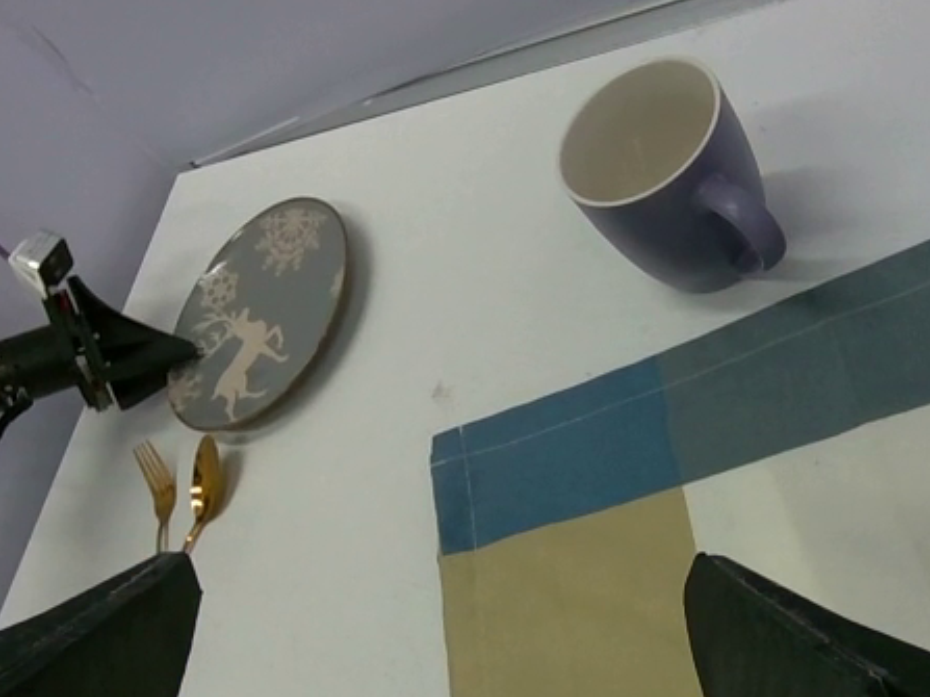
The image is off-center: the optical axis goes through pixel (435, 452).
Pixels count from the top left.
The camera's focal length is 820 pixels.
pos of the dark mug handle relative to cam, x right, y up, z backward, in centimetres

12.1, 11.1, -35.0

